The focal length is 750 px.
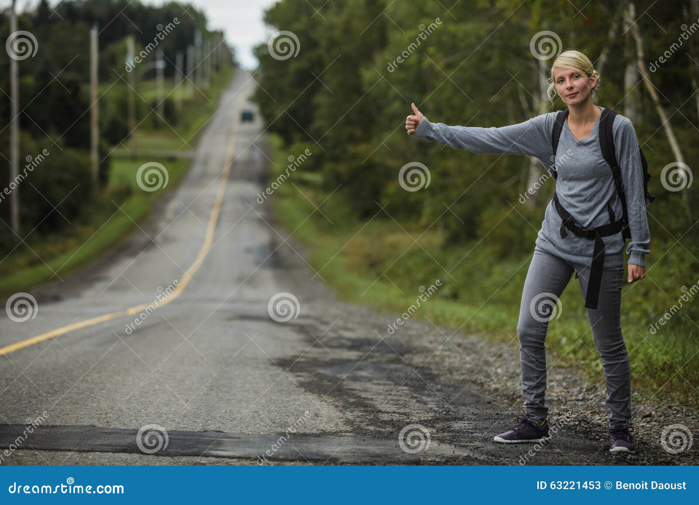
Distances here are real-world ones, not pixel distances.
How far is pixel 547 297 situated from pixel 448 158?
1981 centimetres

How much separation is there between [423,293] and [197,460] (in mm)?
16036

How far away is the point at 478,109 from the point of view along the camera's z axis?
73.5 feet

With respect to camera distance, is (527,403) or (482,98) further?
(482,98)

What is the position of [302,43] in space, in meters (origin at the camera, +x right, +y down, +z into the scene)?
(-3.04, -13.50, 48.38)

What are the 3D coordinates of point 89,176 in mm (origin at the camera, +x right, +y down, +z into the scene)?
(-12086, -3558, 34812)

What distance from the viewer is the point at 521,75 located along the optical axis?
2216cm

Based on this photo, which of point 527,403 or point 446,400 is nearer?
point 527,403

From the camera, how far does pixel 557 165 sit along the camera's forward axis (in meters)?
4.59

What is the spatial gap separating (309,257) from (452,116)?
909cm

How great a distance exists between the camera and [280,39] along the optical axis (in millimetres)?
51750

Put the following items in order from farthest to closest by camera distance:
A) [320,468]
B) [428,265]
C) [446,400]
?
[428,265]
[446,400]
[320,468]

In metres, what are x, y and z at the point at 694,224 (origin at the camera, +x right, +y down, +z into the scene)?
(4.84, -0.40, 10.48)

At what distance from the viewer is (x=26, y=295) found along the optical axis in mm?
19375

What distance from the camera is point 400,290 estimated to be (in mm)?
20594

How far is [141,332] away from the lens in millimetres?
10516

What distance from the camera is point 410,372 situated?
768 centimetres

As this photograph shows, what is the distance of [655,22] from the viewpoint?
13.1m

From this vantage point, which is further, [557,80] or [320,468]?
[557,80]

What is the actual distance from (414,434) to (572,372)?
3.48 m

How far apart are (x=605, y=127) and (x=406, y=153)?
26333 mm

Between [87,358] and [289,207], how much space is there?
33.9 metres

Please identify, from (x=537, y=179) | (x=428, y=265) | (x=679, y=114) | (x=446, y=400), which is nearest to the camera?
(x=446, y=400)
